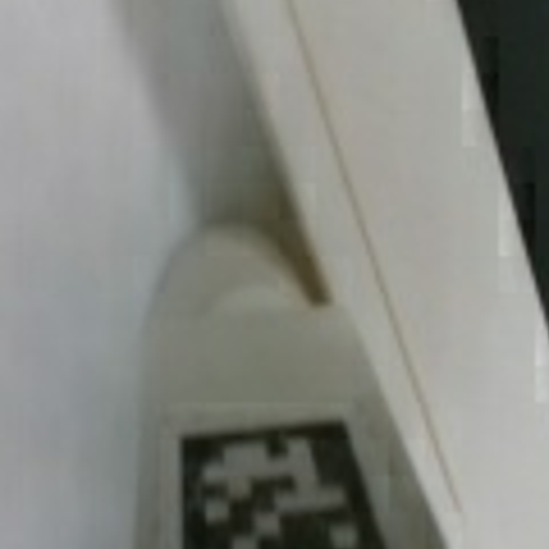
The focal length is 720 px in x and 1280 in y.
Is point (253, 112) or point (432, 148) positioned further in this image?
point (253, 112)

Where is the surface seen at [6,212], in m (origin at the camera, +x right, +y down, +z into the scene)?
(-0.048, -0.006, 0.128)

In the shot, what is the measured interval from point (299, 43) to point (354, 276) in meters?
0.022

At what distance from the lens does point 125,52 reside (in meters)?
0.128

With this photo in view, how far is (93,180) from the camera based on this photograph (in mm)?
130

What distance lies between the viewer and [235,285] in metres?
0.127

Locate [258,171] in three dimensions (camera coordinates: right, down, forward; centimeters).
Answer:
(-0.3, -1.1, 13.5)

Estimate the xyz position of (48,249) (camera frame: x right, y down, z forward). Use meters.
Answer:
(-0.041, -0.003, 0.130)

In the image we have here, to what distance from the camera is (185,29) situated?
0.424 ft

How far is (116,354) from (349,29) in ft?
0.187

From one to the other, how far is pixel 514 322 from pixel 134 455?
0.231 feet

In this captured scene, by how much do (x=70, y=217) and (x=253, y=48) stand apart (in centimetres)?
4.4

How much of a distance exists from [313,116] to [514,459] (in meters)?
0.049

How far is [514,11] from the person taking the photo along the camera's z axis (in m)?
0.141

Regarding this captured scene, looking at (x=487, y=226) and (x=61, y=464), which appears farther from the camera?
(x=61, y=464)

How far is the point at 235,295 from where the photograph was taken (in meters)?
0.126

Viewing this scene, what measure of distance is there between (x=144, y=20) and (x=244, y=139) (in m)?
0.021

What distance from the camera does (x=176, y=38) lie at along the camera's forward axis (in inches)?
5.08

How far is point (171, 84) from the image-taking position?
13.0 cm

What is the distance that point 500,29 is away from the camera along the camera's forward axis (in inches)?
5.56
